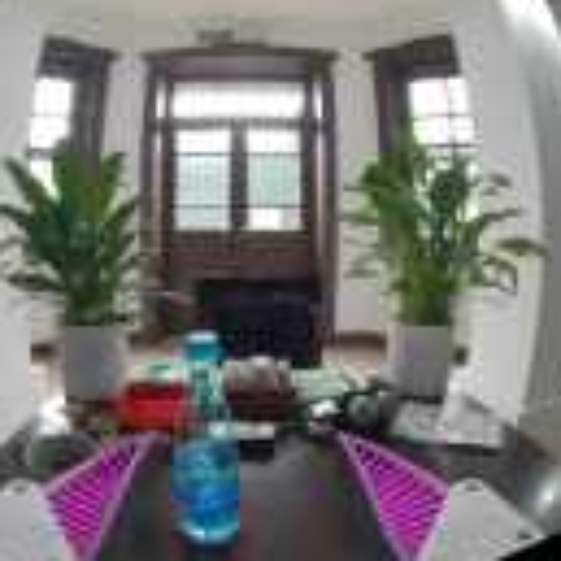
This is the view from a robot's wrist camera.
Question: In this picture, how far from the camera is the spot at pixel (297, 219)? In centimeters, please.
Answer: Somewhere near 385cm.

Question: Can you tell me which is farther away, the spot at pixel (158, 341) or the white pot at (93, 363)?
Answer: The spot at pixel (158, 341) is further away.

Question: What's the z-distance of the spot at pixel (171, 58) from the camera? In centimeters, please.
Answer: It's 321cm away.

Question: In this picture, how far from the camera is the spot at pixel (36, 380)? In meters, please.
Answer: It's 1.49m away.

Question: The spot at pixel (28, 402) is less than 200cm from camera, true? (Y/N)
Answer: Y

